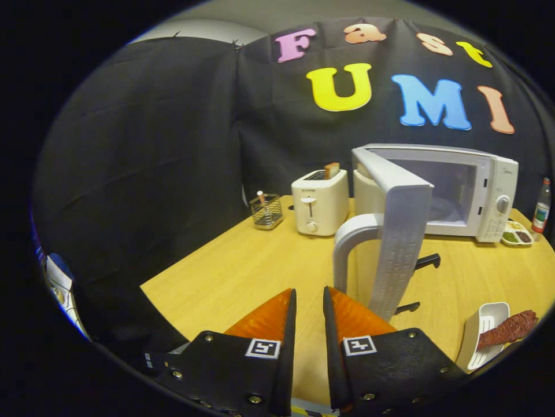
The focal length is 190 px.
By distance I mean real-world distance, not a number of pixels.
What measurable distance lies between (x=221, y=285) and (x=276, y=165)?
2.405 feet

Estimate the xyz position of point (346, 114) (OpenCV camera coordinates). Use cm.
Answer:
(27.7, -47.2, 69.1)

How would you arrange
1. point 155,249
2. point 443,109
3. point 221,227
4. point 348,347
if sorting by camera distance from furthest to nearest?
1. point 221,227
2. point 155,249
3. point 443,109
4. point 348,347

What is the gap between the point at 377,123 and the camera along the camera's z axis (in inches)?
24.92

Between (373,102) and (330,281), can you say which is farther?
(373,102)

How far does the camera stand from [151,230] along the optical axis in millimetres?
712

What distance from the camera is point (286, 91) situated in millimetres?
783

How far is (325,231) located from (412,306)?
0.314m

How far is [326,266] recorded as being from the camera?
1.236 ft

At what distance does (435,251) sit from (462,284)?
12.7cm

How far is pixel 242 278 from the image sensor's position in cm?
39.6

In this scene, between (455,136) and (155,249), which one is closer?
(455,136)

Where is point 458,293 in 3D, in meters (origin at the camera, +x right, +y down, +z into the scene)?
(0.301, 0.169, 0.176)

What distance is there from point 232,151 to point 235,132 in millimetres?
125

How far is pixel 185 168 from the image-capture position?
0.810 metres

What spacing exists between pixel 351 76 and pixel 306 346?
1.038 m

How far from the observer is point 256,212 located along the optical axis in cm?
60.9

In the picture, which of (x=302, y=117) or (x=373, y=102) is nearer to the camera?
(x=373, y=102)

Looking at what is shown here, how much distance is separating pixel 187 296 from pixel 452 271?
569mm

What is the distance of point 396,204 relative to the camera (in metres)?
0.085

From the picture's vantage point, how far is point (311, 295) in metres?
0.306

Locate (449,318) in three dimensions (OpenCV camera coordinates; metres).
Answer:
(0.251, 0.194, 0.144)

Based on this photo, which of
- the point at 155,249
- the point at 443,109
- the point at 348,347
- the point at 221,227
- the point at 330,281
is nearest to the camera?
the point at 348,347
